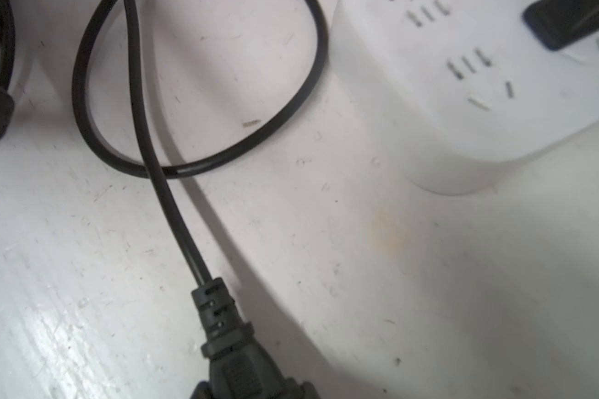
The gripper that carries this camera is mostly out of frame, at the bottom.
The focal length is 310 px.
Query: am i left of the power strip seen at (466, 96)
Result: yes
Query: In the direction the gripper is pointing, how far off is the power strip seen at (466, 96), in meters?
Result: That'd be 0.051 m.
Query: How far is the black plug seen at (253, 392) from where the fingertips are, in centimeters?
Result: Something like 1.2 cm.
